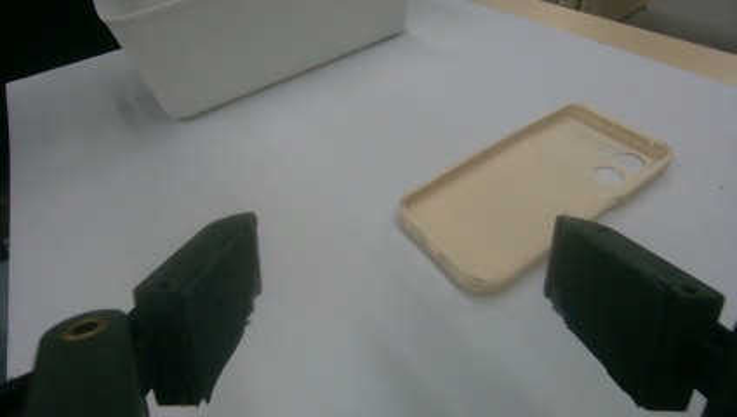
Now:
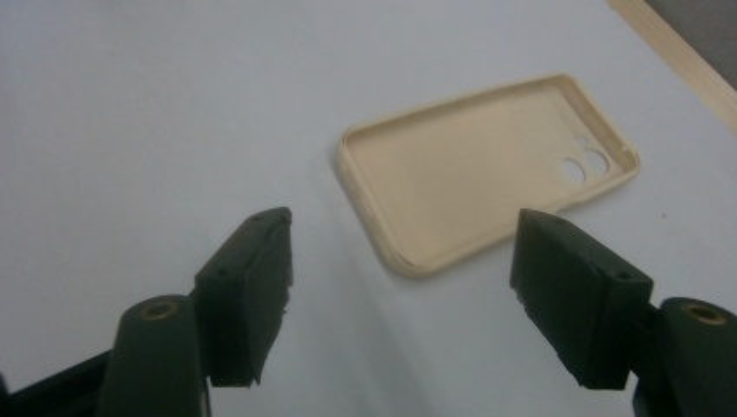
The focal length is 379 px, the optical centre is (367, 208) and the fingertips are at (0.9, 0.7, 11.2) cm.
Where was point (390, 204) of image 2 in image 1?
[452, 242]
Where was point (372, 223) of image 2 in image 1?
[441, 259]
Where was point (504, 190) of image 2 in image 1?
[548, 207]
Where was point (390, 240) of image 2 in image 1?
[459, 267]
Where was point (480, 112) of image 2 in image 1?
[508, 154]
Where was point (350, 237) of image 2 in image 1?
[427, 276]
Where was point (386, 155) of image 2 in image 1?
[439, 207]
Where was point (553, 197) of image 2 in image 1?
[596, 200]
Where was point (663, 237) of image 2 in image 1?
[729, 206]
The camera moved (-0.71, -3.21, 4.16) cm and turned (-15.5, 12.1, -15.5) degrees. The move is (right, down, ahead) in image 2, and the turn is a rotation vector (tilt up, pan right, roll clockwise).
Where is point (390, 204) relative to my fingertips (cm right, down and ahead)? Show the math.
Same point in image 1: (452, 242)
Lens distortion: small
Corrected for the turn = (452, 242) rotated by (15.5, -12.1, 15.5) degrees = (373, 150)
Parallax in y = 150 - 204 = -54 px
Pixels from centre = 150 - 208 = -58 px
Depth = (focal length * move down - pixels from centre * move ahead) / parallax = (379 * (-3.21) - (-58) * 4.16) / (-54) = (-1216.59 - (-241.28)) / (-54) = -975.31 / (-54) = 18.1 cm
Right of the camera = (x - centre x) * depth / focal length = (390 - 367) * 18.1 / 379 = 1.1 cm
Down from the camera = (y - centre y) * depth / focal length = (204 - 208) * 18.1 / 379 = -0.2 cm
From the fingertips = (right, down, depth) - fingertips = (1.1, -0.2, 18.1) - (0.9, 0.7, 11.2) = (0.2, -0.9, 6.9) cm
Between the fingers? no
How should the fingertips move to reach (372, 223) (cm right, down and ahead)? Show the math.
Same point in image 1: (441, 259)
Lens distortion: small
Corrected for the turn = (441, 259) rotated by (15.5, -12.1, 15.5) degrees = (358, 164)
Parallax in y = 164 - 223 = -59 px
Pixels from centre = 164 - 208 = -44 px
Depth = (focal length * move down - pixels from centre * move ahead) / parallax = (379 * (-3.21) - (-44) * 4.16) / (-59) = (-1216.59 - (-183.04)) / (-59) = -1033.55 / (-59) = 17.5 cm
Right of the camera = (x - centre x) * depth / focal length = (372 - 367) * 17.5 / 379 = 0.2 cm
Down from the camera = (y - centre y) * depth / focal length = (223 - 208) * 17.5 / 379 = 0.7 cm
From the fingertips = (right, down, depth) - fingertips = (0.2, 0.7, 17.5) - (0.9, 0.7, 11.2) = (-0.7, 0.0, 6.3) cm
Between the fingers? no
